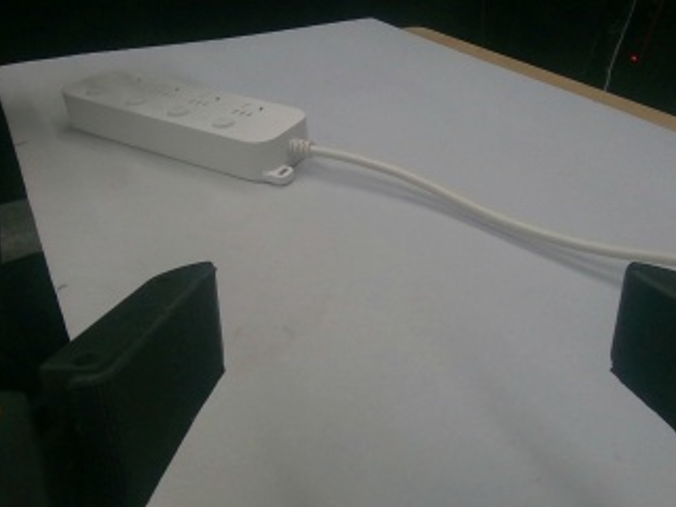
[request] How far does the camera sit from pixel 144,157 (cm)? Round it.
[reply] About 35 cm.
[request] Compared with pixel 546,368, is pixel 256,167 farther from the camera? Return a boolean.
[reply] True
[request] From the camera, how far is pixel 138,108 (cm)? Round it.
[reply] About 35 cm.
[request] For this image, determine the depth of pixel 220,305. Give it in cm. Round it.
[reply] About 24 cm.
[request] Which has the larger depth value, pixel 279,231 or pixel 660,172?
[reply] Pixel 660,172.
